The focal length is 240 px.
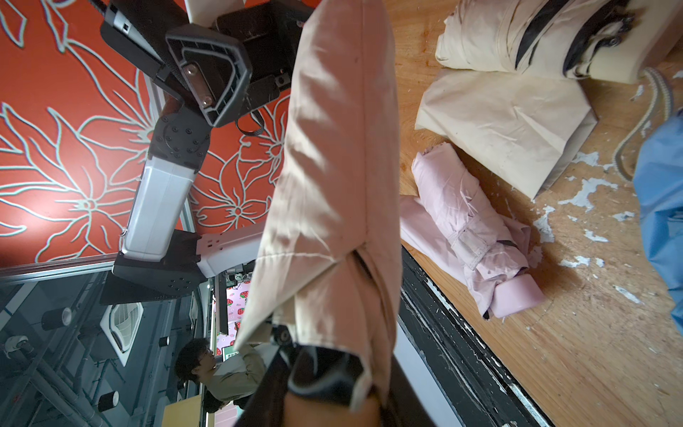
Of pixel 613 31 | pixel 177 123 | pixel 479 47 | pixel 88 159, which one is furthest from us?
pixel 88 159

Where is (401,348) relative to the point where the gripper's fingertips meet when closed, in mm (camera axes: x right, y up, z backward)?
(125, -195, -354)

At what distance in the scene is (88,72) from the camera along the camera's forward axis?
1.631 feet

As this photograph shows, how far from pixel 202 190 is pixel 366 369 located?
29.86 inches

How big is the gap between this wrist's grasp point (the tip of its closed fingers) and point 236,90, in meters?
0.184

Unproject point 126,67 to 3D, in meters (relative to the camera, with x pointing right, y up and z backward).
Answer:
(-0.447, 0.282, -0.513)

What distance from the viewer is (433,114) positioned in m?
0.283

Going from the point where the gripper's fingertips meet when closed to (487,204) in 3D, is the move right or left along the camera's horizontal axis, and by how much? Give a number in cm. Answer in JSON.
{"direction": "right", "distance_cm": 15.6}

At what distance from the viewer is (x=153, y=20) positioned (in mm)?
213

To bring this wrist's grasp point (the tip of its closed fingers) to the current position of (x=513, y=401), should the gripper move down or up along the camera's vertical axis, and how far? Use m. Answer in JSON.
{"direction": "down", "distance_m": 0.144}

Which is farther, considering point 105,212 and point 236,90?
point 105,212

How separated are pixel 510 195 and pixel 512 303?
99 millimetres

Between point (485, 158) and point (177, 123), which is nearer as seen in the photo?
point (485, 158)

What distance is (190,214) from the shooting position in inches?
28.07

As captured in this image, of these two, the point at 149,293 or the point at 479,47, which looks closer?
the point at 479,47

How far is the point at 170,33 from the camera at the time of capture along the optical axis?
0.180 m

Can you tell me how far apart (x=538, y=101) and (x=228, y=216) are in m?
0.775

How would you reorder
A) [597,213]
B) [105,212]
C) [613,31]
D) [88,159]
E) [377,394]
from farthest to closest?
[105,212], [88,159], [597,213], [613,31], [377,394]

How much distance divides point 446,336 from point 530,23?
0.342 metres

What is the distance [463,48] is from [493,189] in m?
0.136

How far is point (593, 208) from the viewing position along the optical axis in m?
0.186

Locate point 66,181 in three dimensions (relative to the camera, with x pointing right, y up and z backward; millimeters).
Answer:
(-644, 60, -575)

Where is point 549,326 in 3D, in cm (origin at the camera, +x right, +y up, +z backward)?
(19.8, -10.1, -22.0)

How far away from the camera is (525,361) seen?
0.242 metres

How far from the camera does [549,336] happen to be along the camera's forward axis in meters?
0.220

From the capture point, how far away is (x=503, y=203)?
25.0cm
